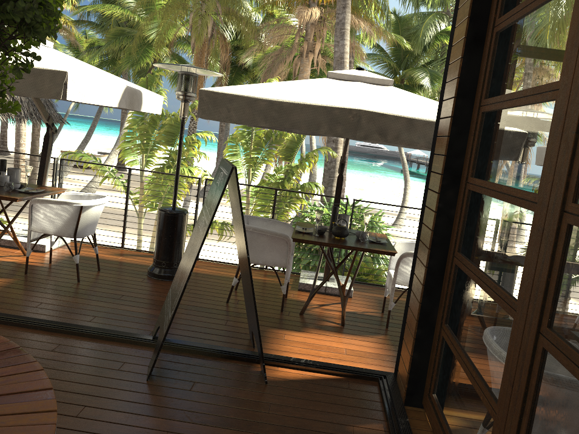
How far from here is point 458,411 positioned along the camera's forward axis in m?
2.82

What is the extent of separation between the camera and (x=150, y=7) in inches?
1113

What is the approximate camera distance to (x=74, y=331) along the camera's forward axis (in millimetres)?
3898

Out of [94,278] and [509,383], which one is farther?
[94,278]

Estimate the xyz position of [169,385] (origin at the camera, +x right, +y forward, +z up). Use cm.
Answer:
(-74, 337, -104)

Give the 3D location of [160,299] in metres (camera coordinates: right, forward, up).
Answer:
(-1.17, 4.91, -0.75)

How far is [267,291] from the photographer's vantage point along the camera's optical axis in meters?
5.58

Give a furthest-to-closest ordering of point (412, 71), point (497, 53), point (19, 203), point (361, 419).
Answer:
1. point (412, 71)
2. point (19, 203)
3. point (361, 419)
4. point (497, 53)

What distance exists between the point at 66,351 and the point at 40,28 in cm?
276

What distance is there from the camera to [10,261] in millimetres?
5441

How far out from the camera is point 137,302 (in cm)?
475

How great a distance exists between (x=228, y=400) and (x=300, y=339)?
1.23 m

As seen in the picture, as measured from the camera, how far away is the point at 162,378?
11.3 feet

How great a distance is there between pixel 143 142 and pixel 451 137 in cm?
990

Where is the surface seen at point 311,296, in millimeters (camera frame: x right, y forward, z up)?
(211, 5067, -742)

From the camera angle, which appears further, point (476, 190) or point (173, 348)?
point (173, 348)

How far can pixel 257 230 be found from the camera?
15.9ft

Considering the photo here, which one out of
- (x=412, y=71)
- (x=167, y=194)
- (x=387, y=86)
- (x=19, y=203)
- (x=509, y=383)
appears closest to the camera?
(x=509, y=383)

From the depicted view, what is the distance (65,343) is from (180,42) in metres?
28.4

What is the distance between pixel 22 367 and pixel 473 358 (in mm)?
2073

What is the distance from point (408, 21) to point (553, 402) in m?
33.5

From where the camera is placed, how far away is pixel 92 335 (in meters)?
3.89

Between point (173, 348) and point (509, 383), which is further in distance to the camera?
point (173, 348)
